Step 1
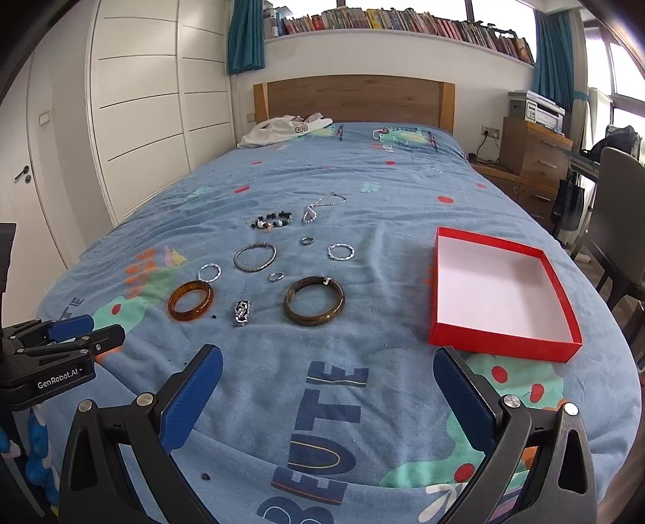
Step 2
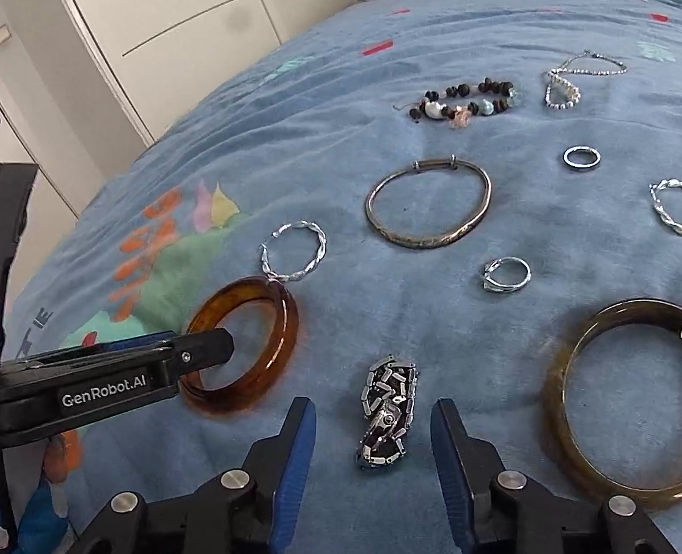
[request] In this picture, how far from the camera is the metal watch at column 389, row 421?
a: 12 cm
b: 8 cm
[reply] a
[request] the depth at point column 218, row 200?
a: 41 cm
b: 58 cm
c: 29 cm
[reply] c
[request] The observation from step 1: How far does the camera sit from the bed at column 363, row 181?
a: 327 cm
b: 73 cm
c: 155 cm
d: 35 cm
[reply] b
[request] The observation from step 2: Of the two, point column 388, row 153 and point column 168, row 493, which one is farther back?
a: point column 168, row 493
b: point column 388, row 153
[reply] b
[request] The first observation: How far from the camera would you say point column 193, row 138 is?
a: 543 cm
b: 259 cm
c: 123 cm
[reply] c
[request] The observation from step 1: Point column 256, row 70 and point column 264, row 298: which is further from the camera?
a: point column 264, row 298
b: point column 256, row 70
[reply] b
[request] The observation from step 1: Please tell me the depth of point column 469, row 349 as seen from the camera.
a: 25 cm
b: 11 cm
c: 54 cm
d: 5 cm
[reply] a
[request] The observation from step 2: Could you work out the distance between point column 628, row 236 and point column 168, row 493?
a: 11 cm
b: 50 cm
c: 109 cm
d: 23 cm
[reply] d
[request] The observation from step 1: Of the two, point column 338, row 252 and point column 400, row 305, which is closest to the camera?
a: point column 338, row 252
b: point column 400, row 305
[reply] b
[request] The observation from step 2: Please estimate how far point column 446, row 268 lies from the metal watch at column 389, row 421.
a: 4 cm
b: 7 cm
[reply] b
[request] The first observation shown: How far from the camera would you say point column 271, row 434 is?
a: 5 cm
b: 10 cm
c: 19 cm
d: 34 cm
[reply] c
